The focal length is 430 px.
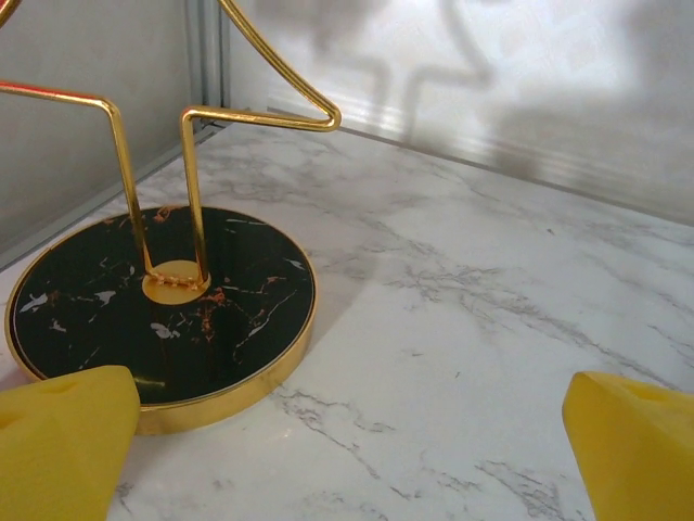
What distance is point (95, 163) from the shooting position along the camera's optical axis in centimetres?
36.2

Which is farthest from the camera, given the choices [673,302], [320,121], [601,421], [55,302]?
[673,302]

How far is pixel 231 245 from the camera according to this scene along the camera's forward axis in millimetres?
261

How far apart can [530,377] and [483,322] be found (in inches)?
1.71

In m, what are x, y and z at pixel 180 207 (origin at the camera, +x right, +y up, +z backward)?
(-0.110, 0.034, -0.283)

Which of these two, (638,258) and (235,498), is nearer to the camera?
(235,498)

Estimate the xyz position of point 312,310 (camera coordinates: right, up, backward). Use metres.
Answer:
(-0.017, -0.028, -0.226)

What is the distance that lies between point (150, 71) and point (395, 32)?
245mm

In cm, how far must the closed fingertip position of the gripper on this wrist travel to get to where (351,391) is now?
12.9

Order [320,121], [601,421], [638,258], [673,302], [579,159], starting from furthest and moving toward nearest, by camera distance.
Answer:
[579,159] → [638,258] → [673,302] → [320,121] → [601,421]

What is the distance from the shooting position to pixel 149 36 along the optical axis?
1.311ft

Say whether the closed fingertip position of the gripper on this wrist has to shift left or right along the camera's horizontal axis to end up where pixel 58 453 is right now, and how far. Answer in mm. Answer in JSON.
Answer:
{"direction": "left", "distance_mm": 48}

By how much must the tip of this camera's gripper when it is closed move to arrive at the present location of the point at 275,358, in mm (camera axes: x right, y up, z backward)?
(-34, -18, -108)

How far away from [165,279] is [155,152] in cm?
25.8

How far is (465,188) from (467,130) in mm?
82

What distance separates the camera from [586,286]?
31.9 cm

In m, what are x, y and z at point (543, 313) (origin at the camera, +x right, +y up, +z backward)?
(0.135, -0.037, -0.287)

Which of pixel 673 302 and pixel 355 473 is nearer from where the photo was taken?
pixel 355 473

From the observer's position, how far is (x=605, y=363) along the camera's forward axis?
260 millimetres

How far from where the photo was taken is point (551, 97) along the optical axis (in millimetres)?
411

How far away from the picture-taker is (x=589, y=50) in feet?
1.242

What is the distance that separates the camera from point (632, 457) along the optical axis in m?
0.078

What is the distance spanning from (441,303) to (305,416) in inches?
4.80

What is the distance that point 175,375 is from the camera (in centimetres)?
18.6

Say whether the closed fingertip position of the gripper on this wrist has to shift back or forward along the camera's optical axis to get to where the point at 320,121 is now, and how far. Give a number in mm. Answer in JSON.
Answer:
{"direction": "forward", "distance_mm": 72}

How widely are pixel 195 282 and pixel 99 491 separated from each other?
156mm

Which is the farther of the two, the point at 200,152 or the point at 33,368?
the point at 200,152
